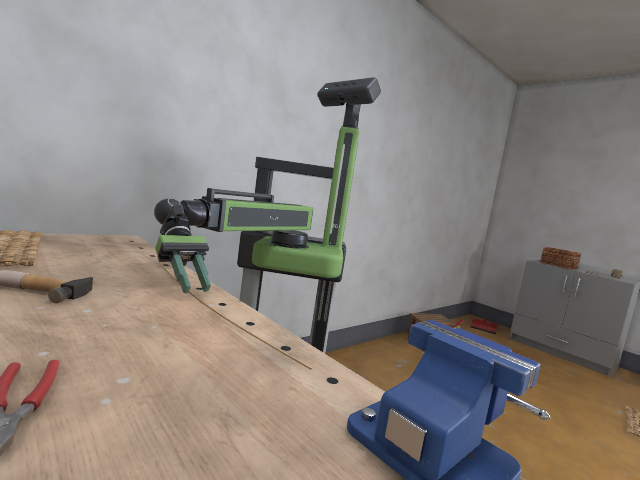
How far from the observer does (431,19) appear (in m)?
2.74

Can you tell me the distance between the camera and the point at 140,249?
122.5cm

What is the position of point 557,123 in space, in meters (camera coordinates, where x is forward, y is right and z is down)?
(3.644, 2.397, -1.176)

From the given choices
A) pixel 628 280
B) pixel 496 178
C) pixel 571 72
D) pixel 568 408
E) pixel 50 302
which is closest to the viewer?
pixel 50 302

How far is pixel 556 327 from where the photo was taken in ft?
10.65

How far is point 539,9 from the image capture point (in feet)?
8.11

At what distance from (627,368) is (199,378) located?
407.4cm

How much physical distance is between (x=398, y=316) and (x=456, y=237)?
1083 millimetres

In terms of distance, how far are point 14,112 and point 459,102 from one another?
10.275ft

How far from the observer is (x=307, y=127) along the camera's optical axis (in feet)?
7.10

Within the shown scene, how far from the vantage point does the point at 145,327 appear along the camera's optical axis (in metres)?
0.64

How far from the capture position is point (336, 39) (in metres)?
2.18

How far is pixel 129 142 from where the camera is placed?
1.55 m

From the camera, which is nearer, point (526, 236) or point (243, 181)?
point (243, 181)

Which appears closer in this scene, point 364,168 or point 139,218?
point 139,218

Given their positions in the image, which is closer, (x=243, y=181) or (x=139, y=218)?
(x=139, y=218)

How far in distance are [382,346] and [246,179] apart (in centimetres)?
178.5

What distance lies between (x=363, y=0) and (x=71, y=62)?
1.72 metres

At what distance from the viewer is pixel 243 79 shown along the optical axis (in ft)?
6.03

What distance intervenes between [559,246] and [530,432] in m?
2.23

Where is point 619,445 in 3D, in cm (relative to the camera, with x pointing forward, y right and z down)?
(203.7, 169.0, 116.0)

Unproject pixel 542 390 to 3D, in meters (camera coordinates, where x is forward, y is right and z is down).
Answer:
(2.572, 1.585, 1.072)

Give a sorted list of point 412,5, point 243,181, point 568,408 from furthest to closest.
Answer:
point 412,5
point 568,408
point 243,181
